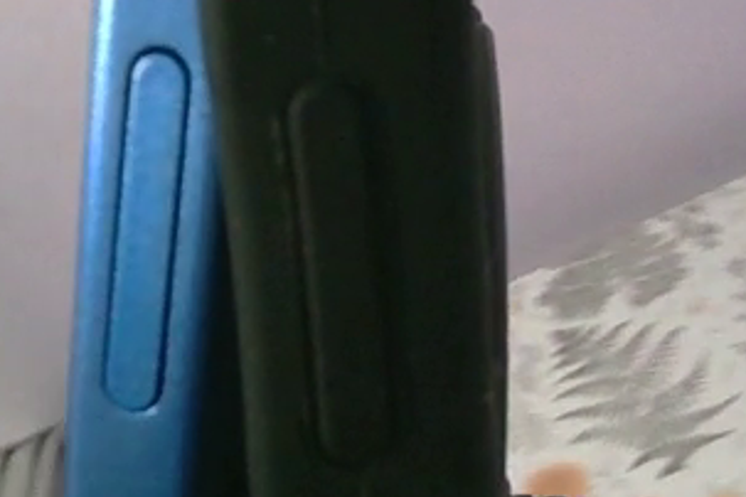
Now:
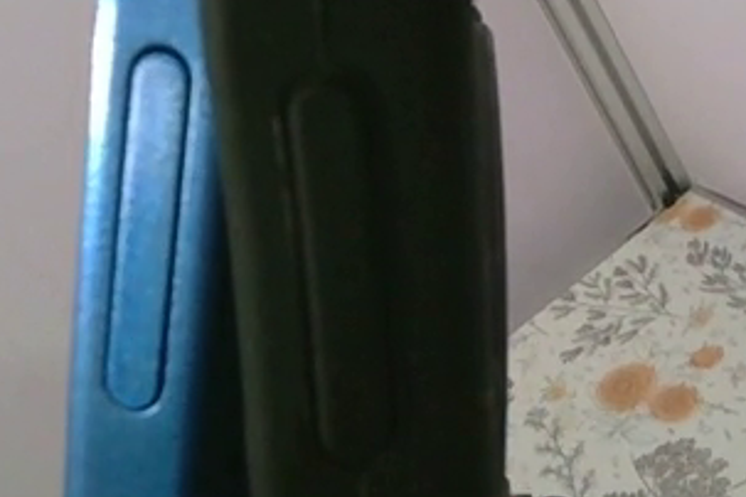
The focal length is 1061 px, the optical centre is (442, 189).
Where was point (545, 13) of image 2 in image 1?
out of view
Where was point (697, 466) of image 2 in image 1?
out of view
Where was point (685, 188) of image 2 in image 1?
out of view
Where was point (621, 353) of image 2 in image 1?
out of view
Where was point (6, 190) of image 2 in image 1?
out of view
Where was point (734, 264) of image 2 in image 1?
out of view
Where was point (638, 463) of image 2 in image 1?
out of view
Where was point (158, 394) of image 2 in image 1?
on the gripper
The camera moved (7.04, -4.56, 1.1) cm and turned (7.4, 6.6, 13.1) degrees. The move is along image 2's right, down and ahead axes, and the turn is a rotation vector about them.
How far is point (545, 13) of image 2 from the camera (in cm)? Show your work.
Same point in image 1: out of view, so can't triangulate
Estimated depth: about 78.5 cm
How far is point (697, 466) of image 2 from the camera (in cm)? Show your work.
Same point in image 1: out of view, so can't triangulate
Estimated depth: about 59.8 cm
